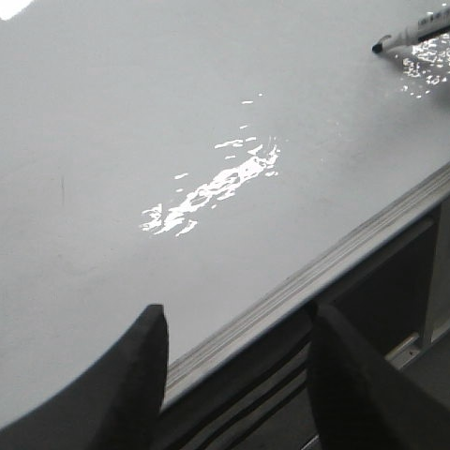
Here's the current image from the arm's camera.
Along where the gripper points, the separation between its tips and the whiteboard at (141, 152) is 17.5 cm.
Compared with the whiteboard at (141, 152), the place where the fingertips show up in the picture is lower.
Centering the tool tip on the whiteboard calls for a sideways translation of 5.6 cm to the left.
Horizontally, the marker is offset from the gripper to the right.
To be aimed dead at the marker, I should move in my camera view up.
